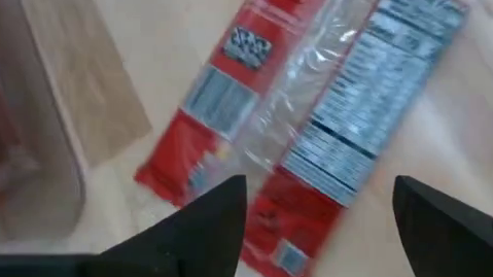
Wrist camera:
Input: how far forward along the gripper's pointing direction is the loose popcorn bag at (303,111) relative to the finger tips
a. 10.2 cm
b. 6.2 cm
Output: b
